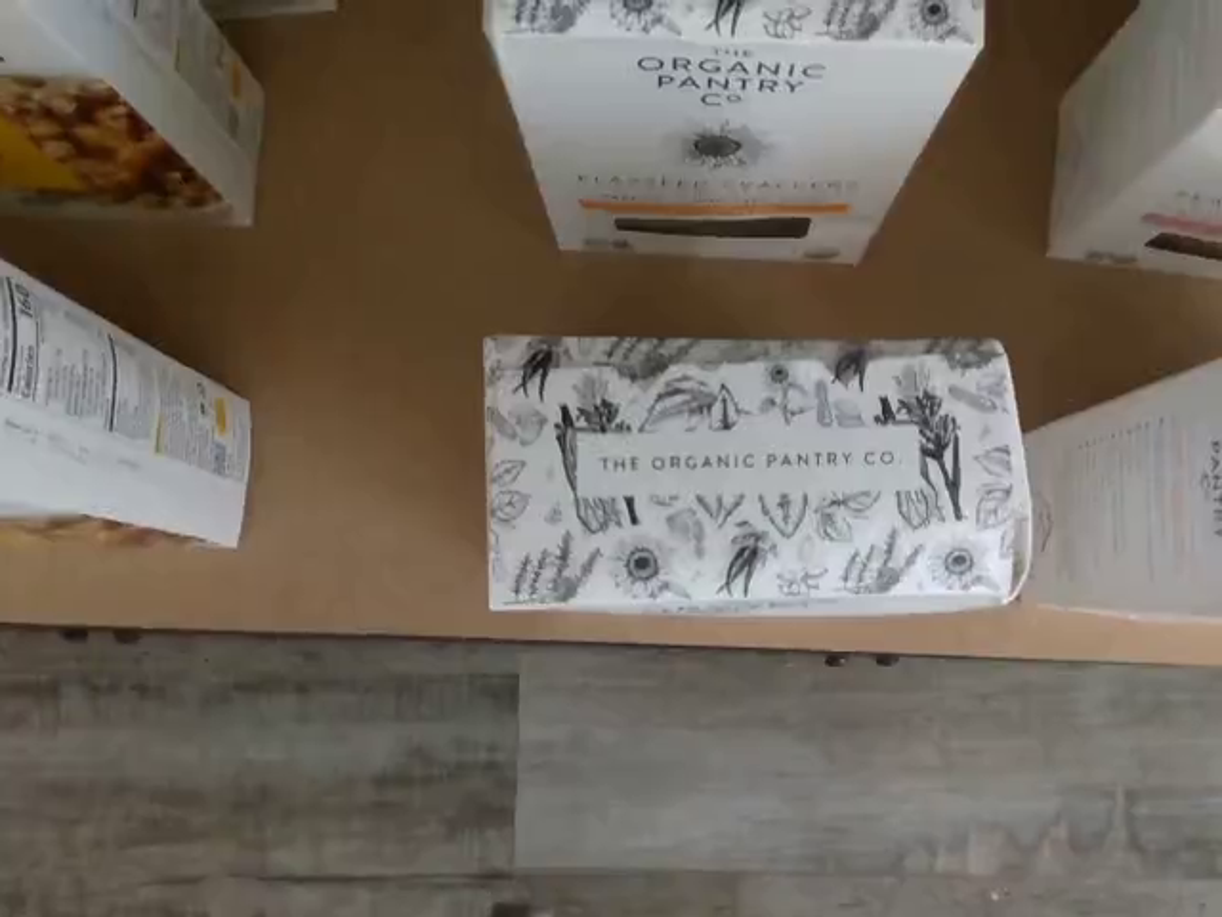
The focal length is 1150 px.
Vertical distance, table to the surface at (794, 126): 130 millimetres.
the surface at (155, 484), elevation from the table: 87 millimetres.
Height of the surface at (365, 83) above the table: 0 millimetres.
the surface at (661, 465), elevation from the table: 187 millimetres.
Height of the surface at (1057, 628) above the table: 0 millimetres.
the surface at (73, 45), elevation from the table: 147 millimetres.
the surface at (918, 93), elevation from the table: 151 millimetres.
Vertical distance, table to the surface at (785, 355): 189 millimetres.
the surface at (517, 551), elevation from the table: 183 millimetres.
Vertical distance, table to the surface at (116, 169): 62 millimetres.
